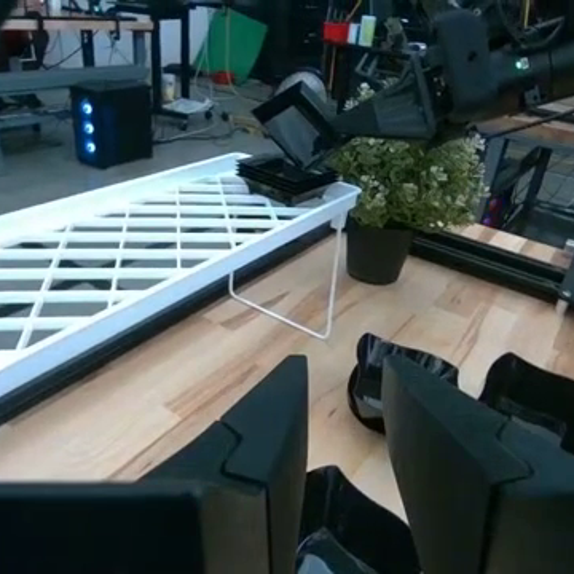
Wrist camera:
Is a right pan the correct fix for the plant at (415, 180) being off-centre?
Yes.
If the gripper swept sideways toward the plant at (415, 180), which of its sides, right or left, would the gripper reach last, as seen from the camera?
Right.
